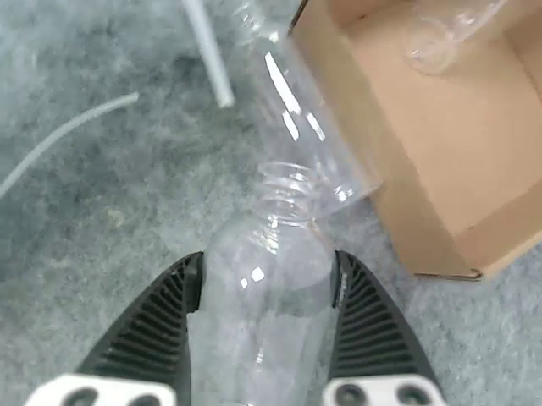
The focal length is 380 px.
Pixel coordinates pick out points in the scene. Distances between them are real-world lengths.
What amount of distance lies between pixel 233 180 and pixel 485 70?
189mm

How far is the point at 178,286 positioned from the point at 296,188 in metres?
0.051

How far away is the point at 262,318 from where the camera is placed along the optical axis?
0.431 feet

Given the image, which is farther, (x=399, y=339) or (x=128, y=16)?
(x=128, y=16)

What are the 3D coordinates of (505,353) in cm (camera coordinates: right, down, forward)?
(13.8, 9.1, 23.3)

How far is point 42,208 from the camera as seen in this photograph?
0.177 meters

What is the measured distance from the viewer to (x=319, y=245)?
134mm

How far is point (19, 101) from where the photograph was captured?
181 millimetres

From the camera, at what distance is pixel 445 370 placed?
220 mm

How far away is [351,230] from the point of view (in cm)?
21.5

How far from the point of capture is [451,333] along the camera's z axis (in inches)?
8.85

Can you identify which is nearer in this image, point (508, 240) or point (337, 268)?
point (337, 268)

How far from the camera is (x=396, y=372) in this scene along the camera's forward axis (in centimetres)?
8.3

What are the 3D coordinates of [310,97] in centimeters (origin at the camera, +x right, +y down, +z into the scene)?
(1.8, -6.1, 21.8)

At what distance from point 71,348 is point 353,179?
16.2 centimetres

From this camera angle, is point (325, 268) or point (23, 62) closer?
point (325, 268)

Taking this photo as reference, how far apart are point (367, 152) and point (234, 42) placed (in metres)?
0.095

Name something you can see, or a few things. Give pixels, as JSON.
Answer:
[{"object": "clear bottle", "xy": [264, 317]}]
